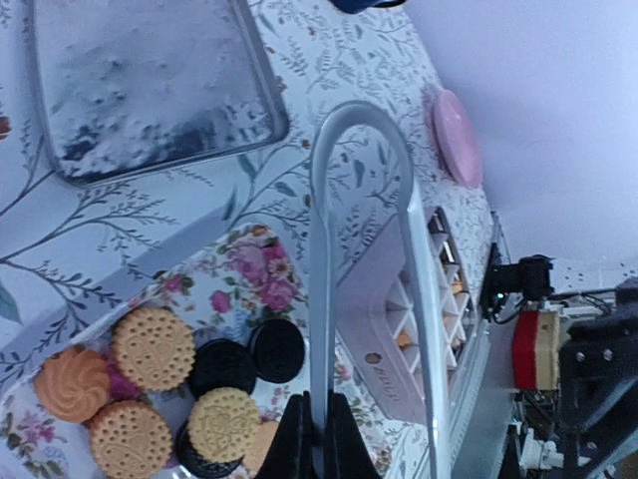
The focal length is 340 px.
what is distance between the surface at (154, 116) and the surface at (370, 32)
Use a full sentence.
The direct distance between the surface at (154, 116) and the surface at (370, 32) works out to 0.384 meters.
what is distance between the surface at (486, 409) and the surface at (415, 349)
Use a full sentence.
The direct distance between the surface at (486, 409) and the surface at (415, 349) works out to 0.473 meters.
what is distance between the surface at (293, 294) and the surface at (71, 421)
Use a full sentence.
The direct distance between the surface at (293, 294) and the surface at (71, 421) works out to 0.173 meters.
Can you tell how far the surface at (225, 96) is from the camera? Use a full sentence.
In camera coordinates, the surface at (225, 96) has a depth of 0.237 meters.
